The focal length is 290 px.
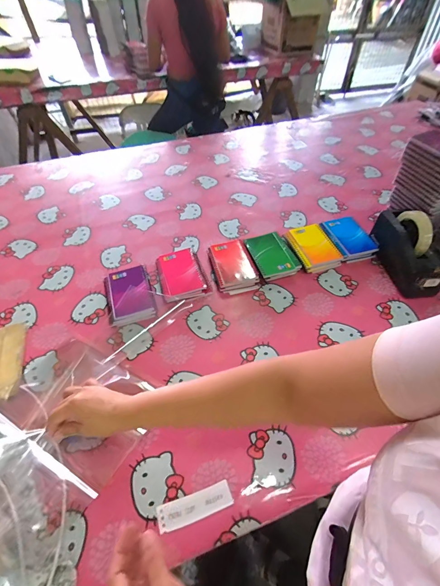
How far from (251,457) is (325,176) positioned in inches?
34.62

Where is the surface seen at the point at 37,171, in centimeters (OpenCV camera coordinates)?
(-64.5, -42.9, 101.1)

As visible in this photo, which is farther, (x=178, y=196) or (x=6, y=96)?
(x=6, y=96)

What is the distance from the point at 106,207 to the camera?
864mm

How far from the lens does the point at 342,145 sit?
3.549ft

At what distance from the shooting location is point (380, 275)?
2.236ft

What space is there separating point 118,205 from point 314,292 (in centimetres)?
62.5

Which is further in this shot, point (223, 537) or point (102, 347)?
point (102, 347)

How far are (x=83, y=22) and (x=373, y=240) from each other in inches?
95.89

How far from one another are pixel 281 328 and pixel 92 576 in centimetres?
46.9

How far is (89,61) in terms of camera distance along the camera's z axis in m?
1.990

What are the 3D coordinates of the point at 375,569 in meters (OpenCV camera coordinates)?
(0.113, 0.201, 0.209)

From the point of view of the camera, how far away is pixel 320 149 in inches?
42.92

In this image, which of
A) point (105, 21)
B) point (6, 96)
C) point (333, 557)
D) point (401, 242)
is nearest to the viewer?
point (333, 557)

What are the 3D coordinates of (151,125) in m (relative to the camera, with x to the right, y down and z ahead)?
(-0.504, -1.235, 2.105)

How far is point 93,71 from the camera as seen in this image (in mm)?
2039

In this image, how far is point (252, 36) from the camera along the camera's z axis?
1.945 metres

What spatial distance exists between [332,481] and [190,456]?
21.8 centimetres

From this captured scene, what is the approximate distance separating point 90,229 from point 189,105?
1280 mm

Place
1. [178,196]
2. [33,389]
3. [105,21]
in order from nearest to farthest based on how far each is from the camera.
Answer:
[33,389] → [178,196] → [105,21]

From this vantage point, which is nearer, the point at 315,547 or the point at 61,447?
the point at 315,547

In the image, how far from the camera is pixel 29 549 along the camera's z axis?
380 millimetres

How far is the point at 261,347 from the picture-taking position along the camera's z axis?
1.859 ft
